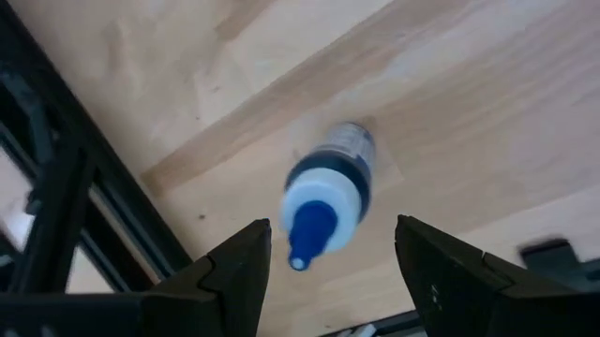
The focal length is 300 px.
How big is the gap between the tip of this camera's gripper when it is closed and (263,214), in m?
0.12

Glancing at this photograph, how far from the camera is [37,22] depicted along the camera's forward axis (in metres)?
0.22

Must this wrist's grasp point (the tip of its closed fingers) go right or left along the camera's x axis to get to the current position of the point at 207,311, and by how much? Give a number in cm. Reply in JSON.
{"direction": "left", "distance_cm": 2.7}

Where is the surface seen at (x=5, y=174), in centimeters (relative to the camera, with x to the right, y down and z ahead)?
(-26.0, 0.3, 26.3)

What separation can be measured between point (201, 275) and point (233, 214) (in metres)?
0.17

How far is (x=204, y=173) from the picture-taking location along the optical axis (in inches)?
8.74

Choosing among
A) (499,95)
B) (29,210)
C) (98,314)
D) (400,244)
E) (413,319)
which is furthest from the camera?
(413,319)

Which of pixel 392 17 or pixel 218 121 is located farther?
pixel 218 121

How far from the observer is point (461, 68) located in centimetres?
16.2

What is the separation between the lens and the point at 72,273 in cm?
28.2

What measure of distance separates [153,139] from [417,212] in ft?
0.63

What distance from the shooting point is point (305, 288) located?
23.3cm

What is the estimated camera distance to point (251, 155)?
8.20 inches

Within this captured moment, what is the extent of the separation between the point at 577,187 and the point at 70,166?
0.31 meters

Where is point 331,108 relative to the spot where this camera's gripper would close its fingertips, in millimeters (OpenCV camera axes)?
(7, -58, 76)

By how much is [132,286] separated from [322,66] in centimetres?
23.2

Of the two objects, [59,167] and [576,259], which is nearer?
[576,259]

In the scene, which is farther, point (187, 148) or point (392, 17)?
point (187, 148)

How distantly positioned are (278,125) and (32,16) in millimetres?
196

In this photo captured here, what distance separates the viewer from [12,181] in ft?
0.87

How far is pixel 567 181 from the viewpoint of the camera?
16.7 centimetres

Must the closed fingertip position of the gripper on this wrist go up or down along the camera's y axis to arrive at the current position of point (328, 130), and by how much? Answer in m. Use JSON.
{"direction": "up", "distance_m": 0.045}

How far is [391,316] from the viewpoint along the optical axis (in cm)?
22.3

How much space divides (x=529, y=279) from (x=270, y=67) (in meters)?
0.17

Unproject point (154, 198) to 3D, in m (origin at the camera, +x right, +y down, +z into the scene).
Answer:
(-0.118, 0.022, 0.241)

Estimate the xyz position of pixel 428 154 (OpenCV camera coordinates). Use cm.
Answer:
(7.5, -1.0, 18.0)

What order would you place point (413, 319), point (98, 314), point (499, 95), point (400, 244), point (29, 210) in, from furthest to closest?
point (413, 319), point (29, 210), point (499, 95), point (400, 244), point (98, 314)
